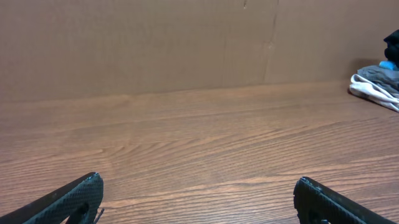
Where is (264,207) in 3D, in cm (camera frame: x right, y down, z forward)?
(8.8, 13.0, 27.8)

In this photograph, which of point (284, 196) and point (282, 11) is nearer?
point (284, 196)

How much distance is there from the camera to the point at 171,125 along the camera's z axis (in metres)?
0.454

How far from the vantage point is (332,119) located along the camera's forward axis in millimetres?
484

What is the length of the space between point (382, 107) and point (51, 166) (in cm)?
78.4

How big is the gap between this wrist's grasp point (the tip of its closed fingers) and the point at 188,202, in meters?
0.208

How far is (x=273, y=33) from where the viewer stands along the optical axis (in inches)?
23.50

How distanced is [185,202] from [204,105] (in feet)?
0.975

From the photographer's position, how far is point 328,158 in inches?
14.35

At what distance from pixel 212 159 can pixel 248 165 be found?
6.2cm

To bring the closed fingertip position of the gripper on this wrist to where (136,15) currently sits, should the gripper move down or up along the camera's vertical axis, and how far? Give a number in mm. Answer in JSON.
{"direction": "up", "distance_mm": 272}

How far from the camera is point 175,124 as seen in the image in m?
0.457

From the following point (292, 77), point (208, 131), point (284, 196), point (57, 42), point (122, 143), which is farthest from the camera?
point (292, 77)

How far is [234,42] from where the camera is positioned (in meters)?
0.583

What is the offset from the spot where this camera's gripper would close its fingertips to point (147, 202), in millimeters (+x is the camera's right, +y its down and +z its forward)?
(-72, 92, 185)

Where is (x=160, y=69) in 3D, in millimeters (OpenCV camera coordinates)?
(-113, -123, 577)

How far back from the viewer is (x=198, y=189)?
302 mm

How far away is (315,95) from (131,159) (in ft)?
1.793

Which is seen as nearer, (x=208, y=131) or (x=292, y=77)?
(x=208, y=131)

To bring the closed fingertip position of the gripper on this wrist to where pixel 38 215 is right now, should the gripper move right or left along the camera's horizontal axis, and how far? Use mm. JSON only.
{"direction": "left", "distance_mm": 46}

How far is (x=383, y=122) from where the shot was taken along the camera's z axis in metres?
0.478

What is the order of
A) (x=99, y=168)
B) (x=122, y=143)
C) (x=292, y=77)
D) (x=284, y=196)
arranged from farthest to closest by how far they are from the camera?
(x=292, y=77) → (x=122, y=143) → (x=99, y=168) → (x=284, y=196)

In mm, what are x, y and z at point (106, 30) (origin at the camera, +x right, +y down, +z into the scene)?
(-230, -202, 496)

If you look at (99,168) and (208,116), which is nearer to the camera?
(99,168)

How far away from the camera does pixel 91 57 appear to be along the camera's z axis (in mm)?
521

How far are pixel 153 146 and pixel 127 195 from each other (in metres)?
0.110

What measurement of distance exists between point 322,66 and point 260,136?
456 millimetres
